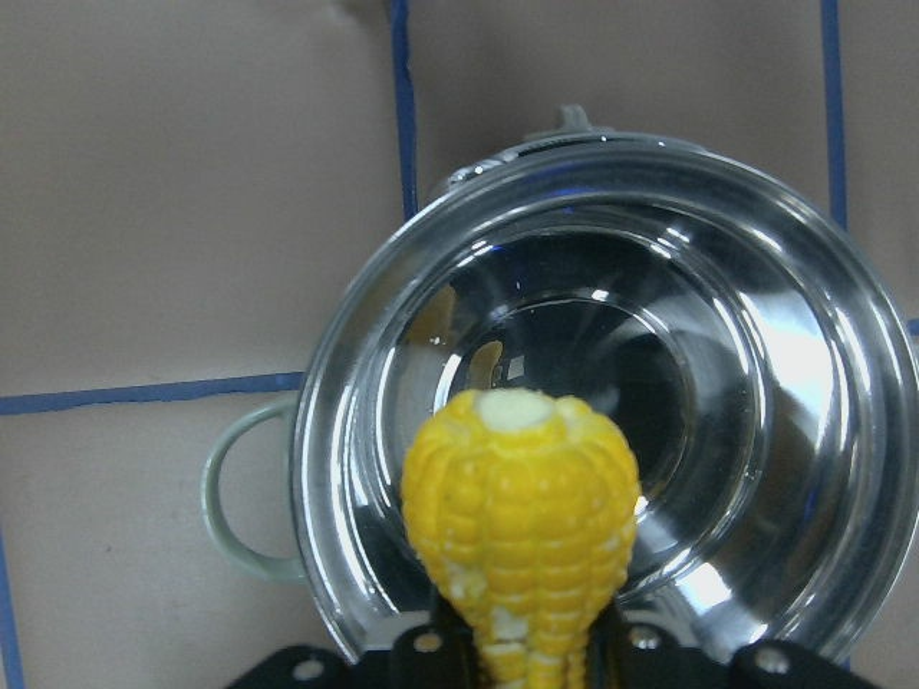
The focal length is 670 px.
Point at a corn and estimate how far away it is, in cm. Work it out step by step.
Location: (521, 480)
Edge pixels: (409, 538), (633, 538)
Size in the image = 633 − 409 = 224 px
Physical size ≈ 4.2 cm
Distance = focal length × physical size / size in the image = 670 × 4.2 / 224 = 12.6 cm
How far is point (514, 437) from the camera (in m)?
0.120
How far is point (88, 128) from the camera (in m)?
0.352
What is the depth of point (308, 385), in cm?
23.2
